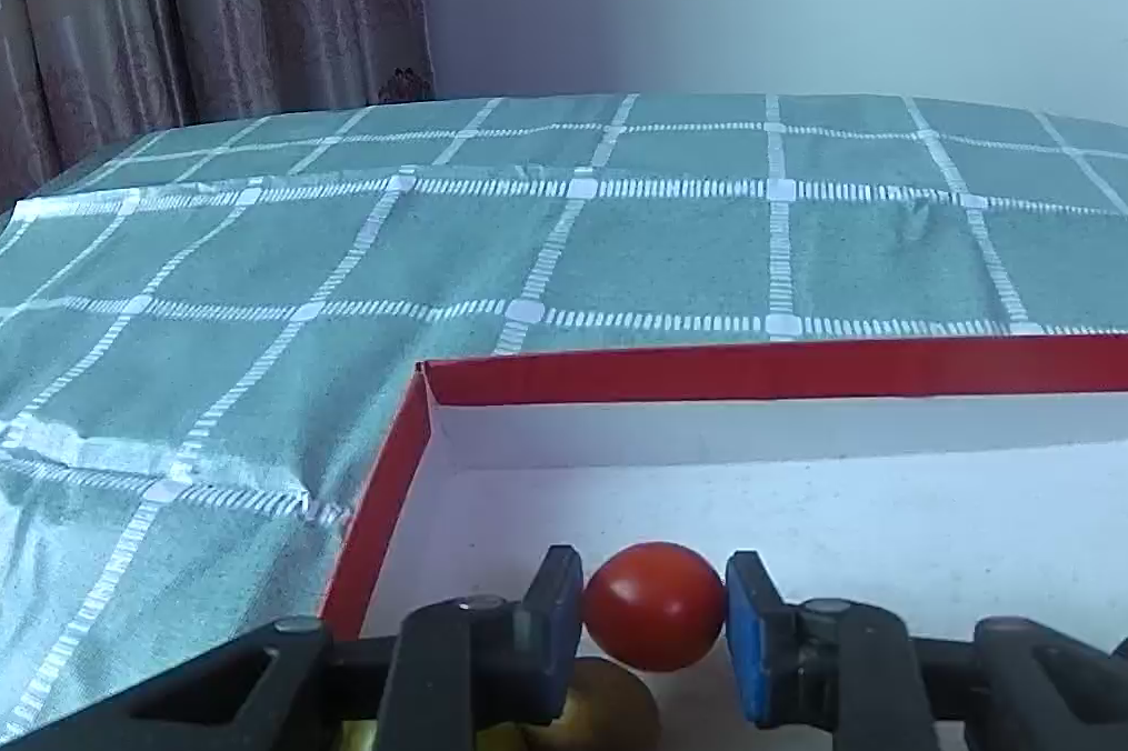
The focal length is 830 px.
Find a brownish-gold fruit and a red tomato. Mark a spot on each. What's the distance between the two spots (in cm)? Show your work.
Brownish-gold fruit: at (604, 739), depth: about 13.3 cm
Red tomato: at (654, 603), depth: about 14.0 cm
Offset across the image: about 2.5 cm
Depth offset = 14.0 - 13.3 = 0.7 cm
Total distance = sqrt(offset across the image^2 + depth offset^2) = sqrt(2.5^2 + 0.7^2) = 2.6 cm
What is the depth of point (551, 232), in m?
0.34
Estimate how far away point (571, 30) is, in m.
1.08
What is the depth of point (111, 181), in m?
0.45
